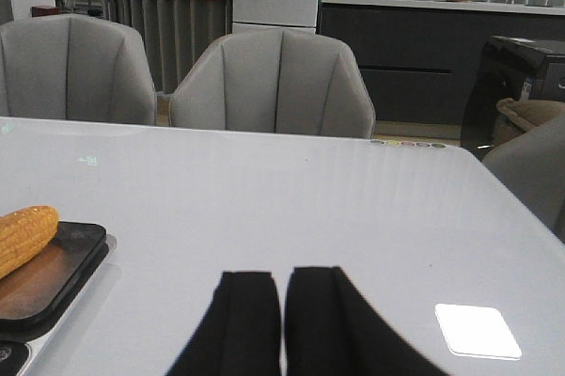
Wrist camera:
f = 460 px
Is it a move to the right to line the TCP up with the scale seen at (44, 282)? no
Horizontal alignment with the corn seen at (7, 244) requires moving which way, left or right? left
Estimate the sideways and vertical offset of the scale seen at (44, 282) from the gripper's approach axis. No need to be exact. left 0.18 m; down 0.14 m
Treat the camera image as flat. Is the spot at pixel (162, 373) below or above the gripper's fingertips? below
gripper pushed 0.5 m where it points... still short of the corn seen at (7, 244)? no
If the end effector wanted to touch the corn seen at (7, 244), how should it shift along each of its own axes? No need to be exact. left 0.21 m; down 0.11 m; forward 0.22 m
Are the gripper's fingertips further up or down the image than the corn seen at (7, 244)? down
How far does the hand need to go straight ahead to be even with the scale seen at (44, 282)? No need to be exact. 0.22 m
